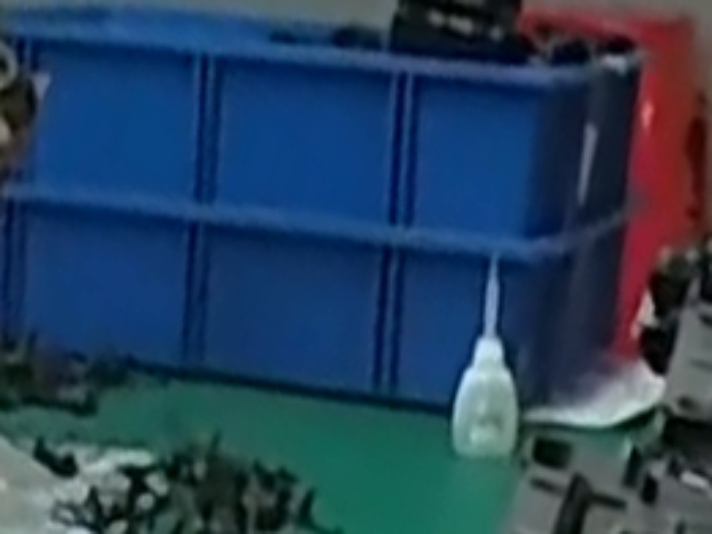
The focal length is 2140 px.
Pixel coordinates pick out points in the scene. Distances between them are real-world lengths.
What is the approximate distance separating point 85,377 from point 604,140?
1.272 feet

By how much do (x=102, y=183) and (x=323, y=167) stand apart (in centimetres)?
14.8

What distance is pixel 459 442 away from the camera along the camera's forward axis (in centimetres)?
124.6

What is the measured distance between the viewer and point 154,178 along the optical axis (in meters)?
1.352

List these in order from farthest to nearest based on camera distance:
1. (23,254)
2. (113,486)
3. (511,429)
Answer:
(23,254)
(511,429)
(113,486)

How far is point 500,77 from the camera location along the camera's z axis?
1254 millimetres

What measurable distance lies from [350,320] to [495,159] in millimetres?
144

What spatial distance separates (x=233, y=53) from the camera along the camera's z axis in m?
1.343

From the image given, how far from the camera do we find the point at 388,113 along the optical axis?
4.250 feet

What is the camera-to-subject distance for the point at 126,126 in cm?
135.0

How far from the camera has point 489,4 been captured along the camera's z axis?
125.9 centimetres

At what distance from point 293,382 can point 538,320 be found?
16.1 cm

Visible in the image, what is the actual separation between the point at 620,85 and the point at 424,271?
0.218 metres

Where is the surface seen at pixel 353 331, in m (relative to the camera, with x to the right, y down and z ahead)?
(-0.001, 0.040, 1.339)

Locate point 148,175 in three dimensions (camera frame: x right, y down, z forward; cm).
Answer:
(-13.0, -5.7, 135.3)

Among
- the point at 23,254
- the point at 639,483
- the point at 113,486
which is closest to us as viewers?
the point at 639,483

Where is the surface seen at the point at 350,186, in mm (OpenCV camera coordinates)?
(-3, -49, 1313)

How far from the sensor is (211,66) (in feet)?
4.392

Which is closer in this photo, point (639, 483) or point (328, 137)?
point (639, 483)

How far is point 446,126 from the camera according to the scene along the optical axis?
1279mm

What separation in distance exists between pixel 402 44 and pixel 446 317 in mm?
170

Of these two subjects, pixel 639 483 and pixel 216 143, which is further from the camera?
pixel 216 143
